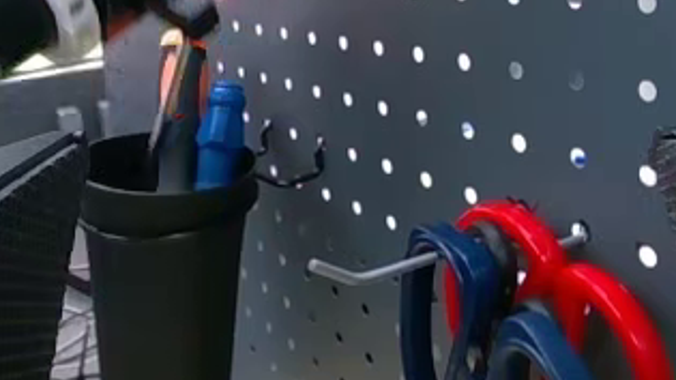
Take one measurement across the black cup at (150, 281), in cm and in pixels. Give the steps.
Real size ~ 6.2 cm
Edges: (91, 273), (238, 295)
Size in the image = sqrt((238 - 91)**2 + (295 - 273)**2) = 149 px
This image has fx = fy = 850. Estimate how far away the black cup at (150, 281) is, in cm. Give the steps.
Depth = focal length * real size / size in the image = 850 * 6.2 / 149 = 35.4 cm
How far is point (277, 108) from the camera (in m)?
0.40
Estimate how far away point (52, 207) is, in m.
0.09
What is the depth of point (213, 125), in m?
0.37
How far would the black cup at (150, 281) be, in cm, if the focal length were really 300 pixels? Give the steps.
Depth = focal length * real size / size in the image = 300 * 6.2 / 149 = 12.5 cm
